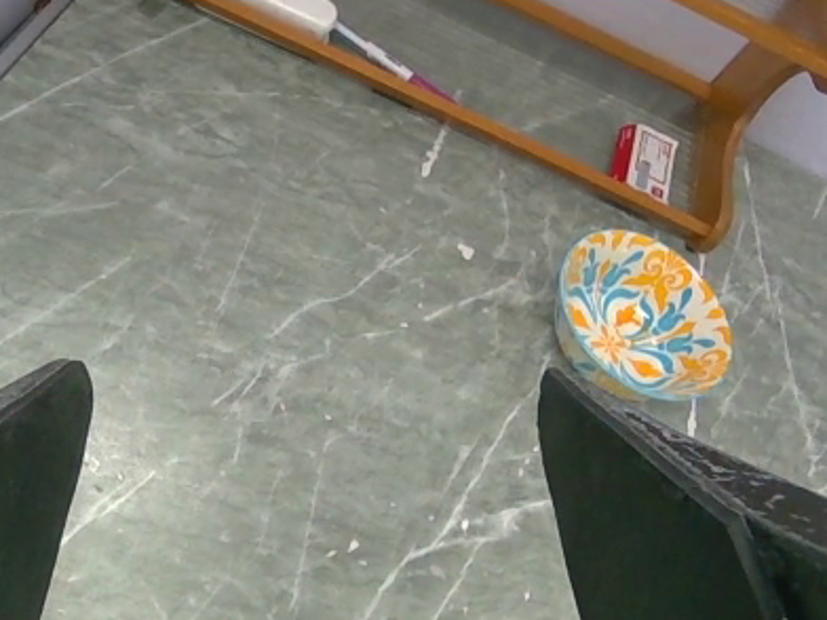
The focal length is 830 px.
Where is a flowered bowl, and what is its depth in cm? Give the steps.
Position in the image: (642, 327)
Opposite edges: (558, 315), (724, 315)
Apparent span = 724 - 558 = 166 px
True span ~ 10.5 cm
Depth = focal length * true span / apparent span = 830 * 10.5 / 166 = 52.5 cm
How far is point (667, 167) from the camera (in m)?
0.64
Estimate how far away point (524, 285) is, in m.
0.56
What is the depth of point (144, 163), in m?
0.52
